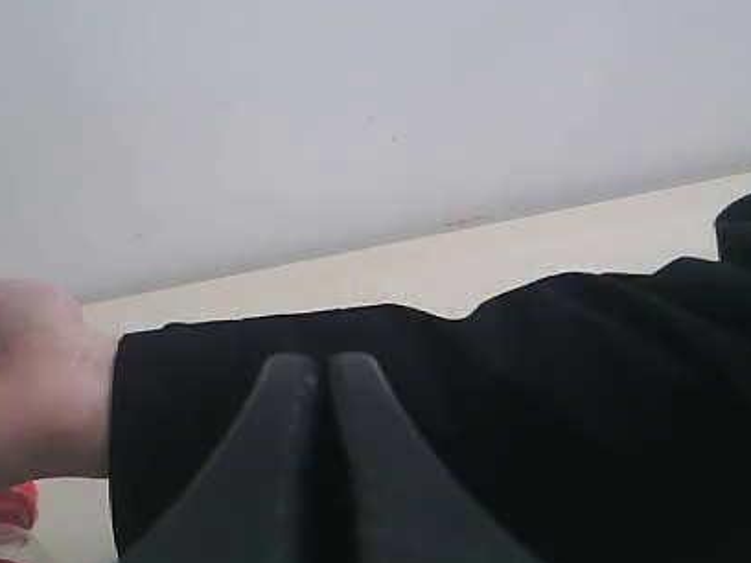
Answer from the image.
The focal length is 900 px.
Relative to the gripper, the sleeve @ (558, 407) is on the right.
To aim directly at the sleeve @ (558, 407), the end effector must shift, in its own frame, down.
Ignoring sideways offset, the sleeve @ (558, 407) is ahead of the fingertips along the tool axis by 130 millimeters.
